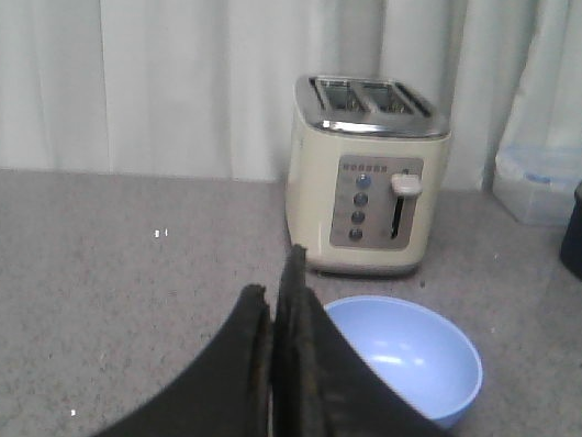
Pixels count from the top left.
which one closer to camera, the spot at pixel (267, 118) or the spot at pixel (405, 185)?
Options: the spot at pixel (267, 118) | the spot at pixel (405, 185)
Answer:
the spot at pixel (405, 185)
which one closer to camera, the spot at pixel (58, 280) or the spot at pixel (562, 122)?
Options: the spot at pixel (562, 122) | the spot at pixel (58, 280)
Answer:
the spot at pixel (58, 280)
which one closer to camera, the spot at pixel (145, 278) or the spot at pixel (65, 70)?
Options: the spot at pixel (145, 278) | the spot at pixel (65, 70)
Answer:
the spot at pixel (145, 278)
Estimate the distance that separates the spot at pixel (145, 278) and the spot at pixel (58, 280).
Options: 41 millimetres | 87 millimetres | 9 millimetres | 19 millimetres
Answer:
87 millimetres
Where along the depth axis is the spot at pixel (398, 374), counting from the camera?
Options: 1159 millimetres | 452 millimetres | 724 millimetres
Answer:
452 millimetres
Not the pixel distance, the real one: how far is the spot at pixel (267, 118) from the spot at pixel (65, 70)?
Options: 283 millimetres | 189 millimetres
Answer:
283 millimetres
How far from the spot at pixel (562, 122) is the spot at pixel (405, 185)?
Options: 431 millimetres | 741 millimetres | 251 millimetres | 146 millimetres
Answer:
431 millimetres
